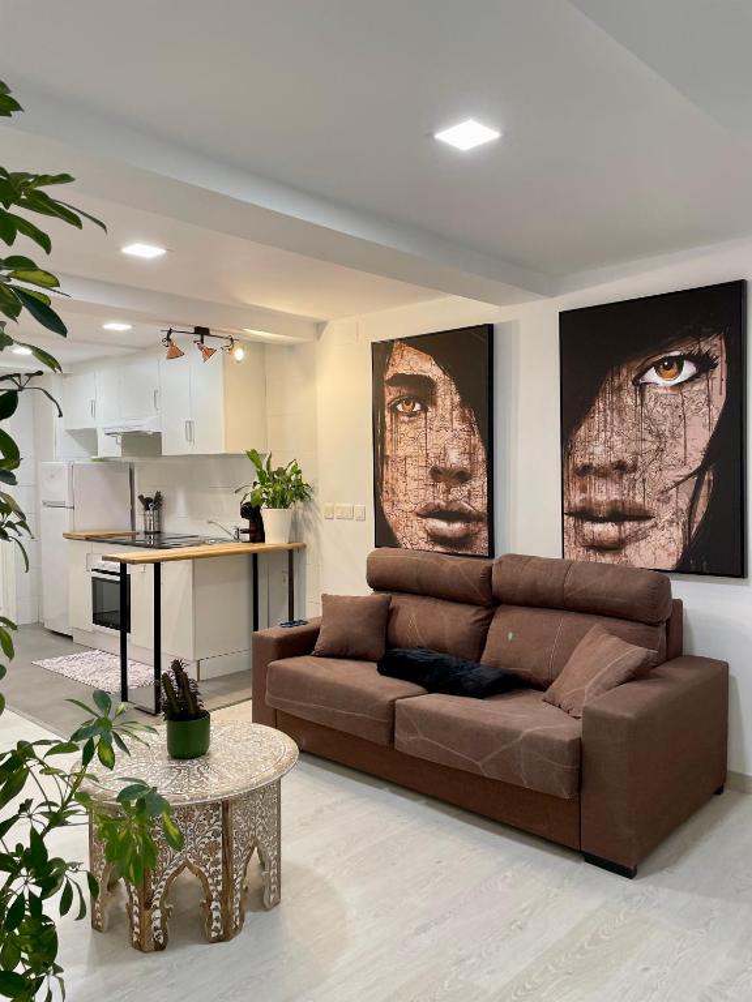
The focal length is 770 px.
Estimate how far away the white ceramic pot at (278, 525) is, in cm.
530.1
